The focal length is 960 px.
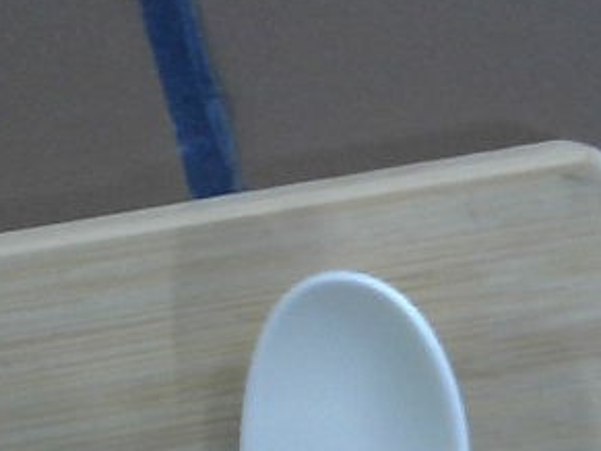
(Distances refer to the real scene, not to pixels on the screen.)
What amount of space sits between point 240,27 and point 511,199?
54 mm

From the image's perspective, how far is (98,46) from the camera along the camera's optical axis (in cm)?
16.5

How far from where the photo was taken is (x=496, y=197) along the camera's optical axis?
0.155 m

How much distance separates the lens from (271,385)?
0.489 ft

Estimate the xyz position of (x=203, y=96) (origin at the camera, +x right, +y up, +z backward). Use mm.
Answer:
(-17, 23, -167)

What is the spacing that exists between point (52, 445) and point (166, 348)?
2.5 centimetres

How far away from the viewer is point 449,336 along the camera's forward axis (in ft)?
0.519

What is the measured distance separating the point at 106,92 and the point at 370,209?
2.01 inches

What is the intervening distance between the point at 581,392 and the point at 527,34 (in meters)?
0.061

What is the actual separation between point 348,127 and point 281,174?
0.014 meters

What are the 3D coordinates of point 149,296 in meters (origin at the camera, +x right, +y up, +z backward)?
(-0.025, -0.012, -0.156)

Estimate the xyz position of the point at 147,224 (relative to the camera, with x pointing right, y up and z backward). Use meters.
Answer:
(-0.025, 0.000, -0.156)

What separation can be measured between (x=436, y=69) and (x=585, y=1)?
0.092 feet

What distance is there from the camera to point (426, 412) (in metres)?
0.148

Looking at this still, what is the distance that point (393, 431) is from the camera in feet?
0.484

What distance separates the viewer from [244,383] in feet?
0.521

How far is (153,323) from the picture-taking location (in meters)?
0.157

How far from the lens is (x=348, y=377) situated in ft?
0.487
